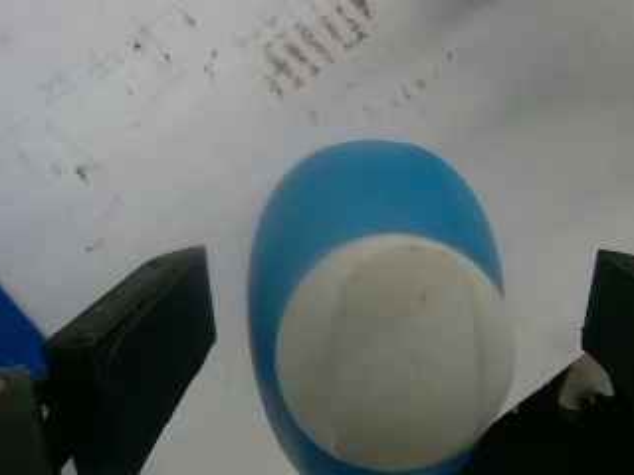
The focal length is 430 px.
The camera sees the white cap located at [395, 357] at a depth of 0.049 metres.
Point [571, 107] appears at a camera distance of 0.234 metres.
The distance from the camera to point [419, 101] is 0.239 metres.
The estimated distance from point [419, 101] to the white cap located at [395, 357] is 0.216 metres.
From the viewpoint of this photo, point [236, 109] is 0.244 metres away.
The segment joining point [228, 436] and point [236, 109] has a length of 0.187 metres.
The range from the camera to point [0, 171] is 0.252 metres.
